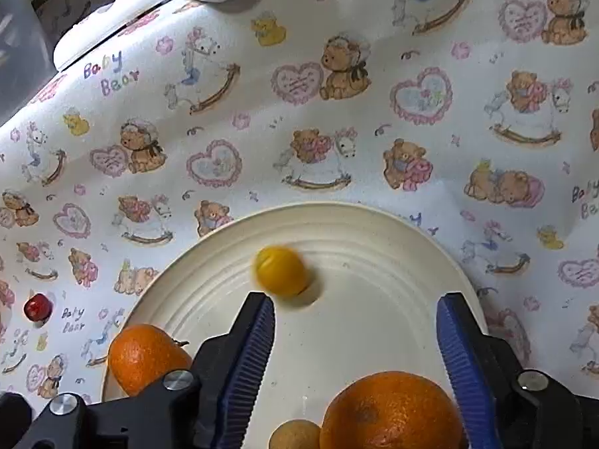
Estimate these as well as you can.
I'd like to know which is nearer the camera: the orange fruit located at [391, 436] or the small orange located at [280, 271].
The orange fruit
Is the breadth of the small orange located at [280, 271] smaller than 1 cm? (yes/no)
No
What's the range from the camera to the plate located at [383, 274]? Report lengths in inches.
7.9 in
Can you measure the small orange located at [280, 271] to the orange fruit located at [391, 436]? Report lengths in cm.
11.2 cm
